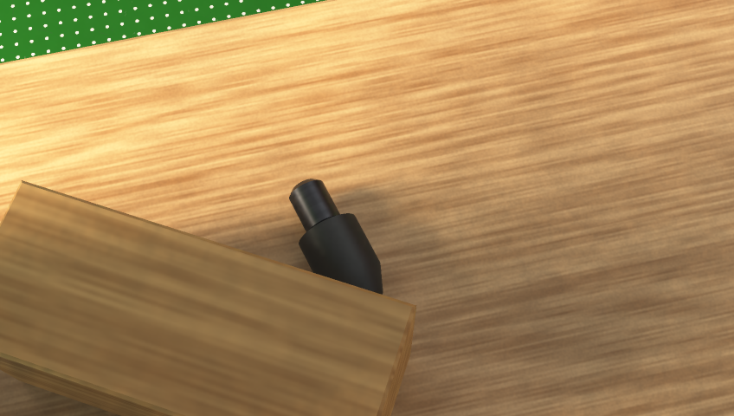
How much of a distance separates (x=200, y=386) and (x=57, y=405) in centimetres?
6.4

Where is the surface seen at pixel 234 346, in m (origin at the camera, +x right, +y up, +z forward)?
(-0.027, -0.028, 0.200)

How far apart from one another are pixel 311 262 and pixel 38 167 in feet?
0.272

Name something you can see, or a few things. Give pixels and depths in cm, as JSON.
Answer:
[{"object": "plug", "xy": [334, 239], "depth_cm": 24.0}]

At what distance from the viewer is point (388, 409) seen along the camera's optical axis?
0.713ft

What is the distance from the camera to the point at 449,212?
26.0 cm

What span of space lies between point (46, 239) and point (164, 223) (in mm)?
53

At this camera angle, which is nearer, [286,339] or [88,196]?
[286,339]

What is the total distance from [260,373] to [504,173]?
0.323 feet

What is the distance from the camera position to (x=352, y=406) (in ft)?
0.640

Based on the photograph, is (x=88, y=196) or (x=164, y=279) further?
(x=88, y=196)

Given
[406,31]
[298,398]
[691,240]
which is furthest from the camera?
[406,31]

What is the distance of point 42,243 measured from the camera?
20.9cm

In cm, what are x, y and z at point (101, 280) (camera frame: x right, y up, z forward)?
(-5.6, -1.5, 20.5)

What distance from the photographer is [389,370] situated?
197 millimetres

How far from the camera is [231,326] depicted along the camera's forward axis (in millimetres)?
201

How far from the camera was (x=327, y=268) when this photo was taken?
23.9cm

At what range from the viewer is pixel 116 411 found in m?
0.232
